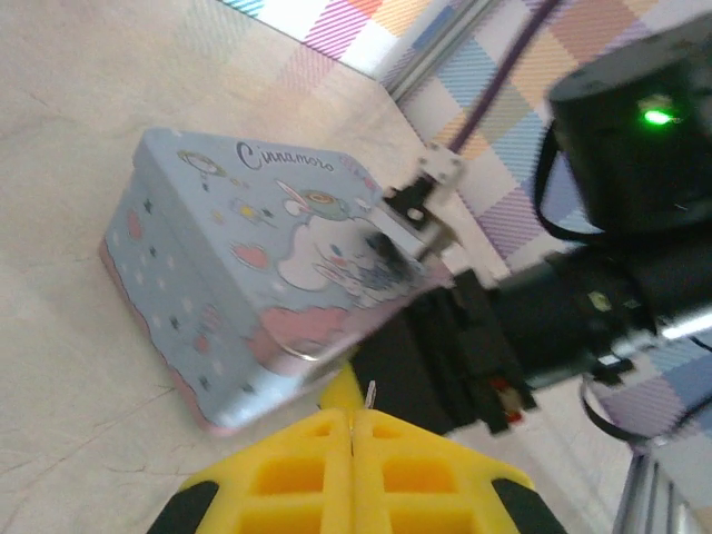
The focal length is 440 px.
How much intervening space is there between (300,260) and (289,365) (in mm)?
52

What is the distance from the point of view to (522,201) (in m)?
0.731

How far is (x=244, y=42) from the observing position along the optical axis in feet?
1.646

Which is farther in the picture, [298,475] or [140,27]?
[140,27]

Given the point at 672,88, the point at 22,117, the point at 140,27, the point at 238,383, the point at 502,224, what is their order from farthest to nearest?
the point at 502,224, the point at 140,27, the point at 22,117, the point at 238,383, the point at 672,88

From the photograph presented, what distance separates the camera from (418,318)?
0.197 metres

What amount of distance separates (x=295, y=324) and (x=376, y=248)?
0.100 metres

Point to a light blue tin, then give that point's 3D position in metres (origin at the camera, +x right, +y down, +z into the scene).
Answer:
(211,267), at (-0.054, 0.000, 0.171)

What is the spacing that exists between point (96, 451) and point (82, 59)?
270mm

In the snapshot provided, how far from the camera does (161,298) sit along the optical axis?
7.76 inches

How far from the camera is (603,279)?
0.181 metres

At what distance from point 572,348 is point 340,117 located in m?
0.466

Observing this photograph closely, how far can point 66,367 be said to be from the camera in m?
0.187

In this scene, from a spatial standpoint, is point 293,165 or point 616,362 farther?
point 293,165

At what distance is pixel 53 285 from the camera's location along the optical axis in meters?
0.203

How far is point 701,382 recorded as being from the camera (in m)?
0.594

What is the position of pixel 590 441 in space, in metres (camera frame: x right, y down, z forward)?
(0.283, 0.203, 0.508)

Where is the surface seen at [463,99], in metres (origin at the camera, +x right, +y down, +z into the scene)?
(0.205, -0.305, 0.786)

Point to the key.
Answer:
[371, 393]
